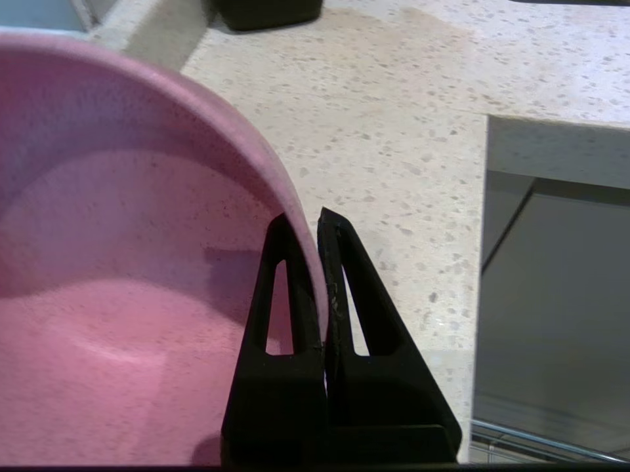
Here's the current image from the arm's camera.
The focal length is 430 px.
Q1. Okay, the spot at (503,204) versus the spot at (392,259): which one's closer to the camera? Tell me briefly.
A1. The spot at (392,259) is closer.

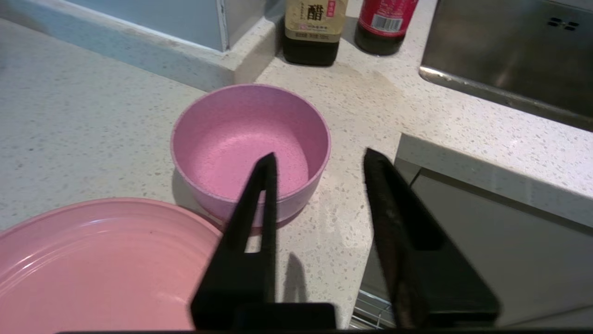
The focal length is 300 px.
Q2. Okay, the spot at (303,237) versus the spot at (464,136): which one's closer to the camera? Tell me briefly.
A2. The spot at (303,237) is closer.

